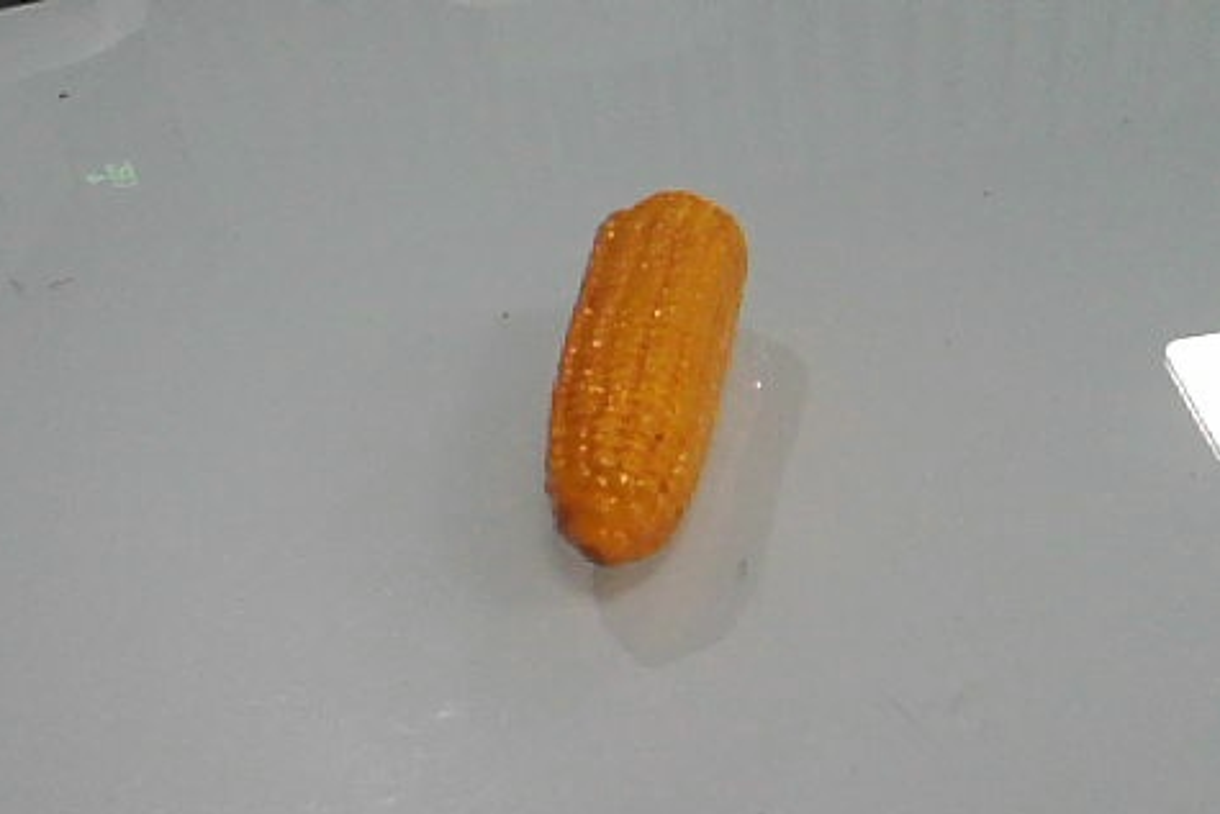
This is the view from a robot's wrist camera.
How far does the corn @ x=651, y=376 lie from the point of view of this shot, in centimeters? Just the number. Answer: 31.7
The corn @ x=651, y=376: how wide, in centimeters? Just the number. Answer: 4.3
